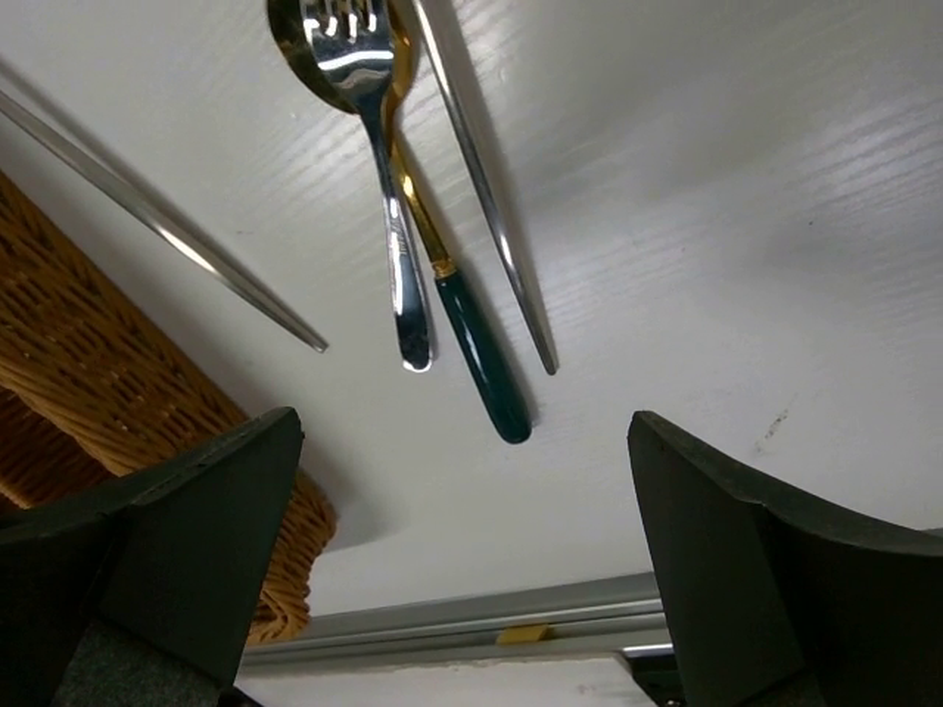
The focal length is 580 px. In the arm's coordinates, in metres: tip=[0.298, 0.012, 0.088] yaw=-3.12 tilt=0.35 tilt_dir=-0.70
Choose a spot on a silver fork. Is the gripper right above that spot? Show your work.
Silver fork: at (348, 33)
Going straight down, the gripper lands at: (524, 282)
Gap right in the picture ≈ -0.051 m
Gap up in the picture ≈ 0.079 m
Picture right, in the arm's axes = (cos(yaw), sin(yaw)) = (cos(-3.12), sin(-3.12)) = (-1.000, -0.022)
Picture up, in the arm's axes = (-sin(yaw), cos(yaw)) = (0.022, -1.000)
Move = gap right × picture right + gap up × picture up = -0.051 × (-1.000, -0.022) + 0.079 × (0.022, -1.000) = (0.053, -0.078) m
Target = tip + move = (0.298, 0.012) + (0.053, -0.078) = (0.351, -0.066) m
Length of the move = √(0.053² + (-0.078)²) = 0.094 m
Lined up (within 0.02 m)? 0.094 ≥ 0.02, so no
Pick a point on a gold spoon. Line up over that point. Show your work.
Gold spoon: at (506, 405)
Going straight down, the gripper lands at: (524, 282)
Gap right in the picture ≈ -0.004 m
Gap up in the picture ≈ -0.056 m
Picture right, in the arm's axes = (cos(yaw), sin(yaw)) = (cos(-3.12), sin(-3.12)) = (-1.000, -0.022)
Picture up, in the arm's axes = (-sin(yaw), cos(yaw)) = (0.022, -1.000)
Move = gap right × picture right + gap up × picture up = -0.004 × (-1.000, -0.022) + (-0.056) × (0.022, -1.000) = (0.003, 0.056) m
Target = tip + move = (0.298, 0.012) + (0.003, 0.056) = (0.301, 0.068) m
Length of the move = √(0.003² + 0.056²) = 0.056 m
Already lined up (within 0.02 m)? 0.056 ≥ 0.02, so no
